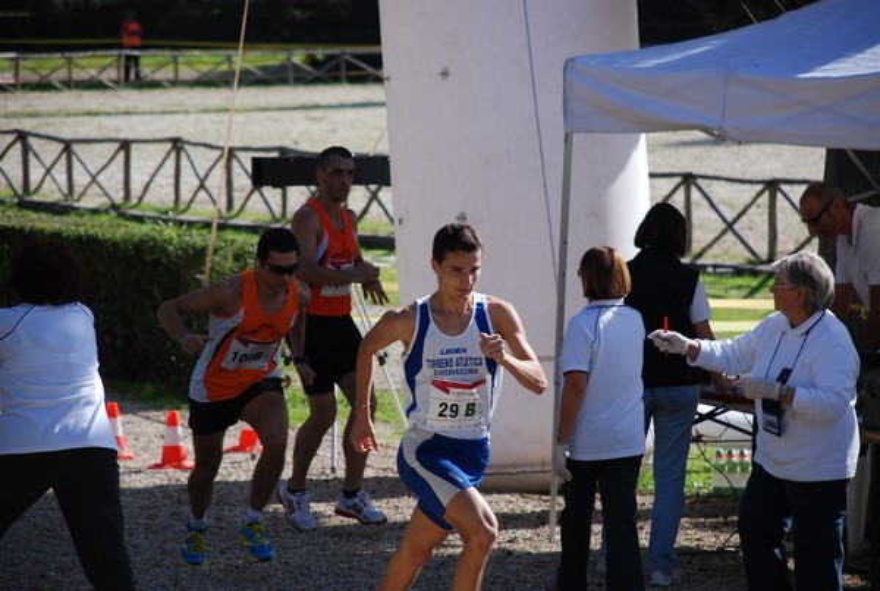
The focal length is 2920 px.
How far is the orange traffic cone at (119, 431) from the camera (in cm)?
1906.2
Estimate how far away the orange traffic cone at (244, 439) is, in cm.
1937.5
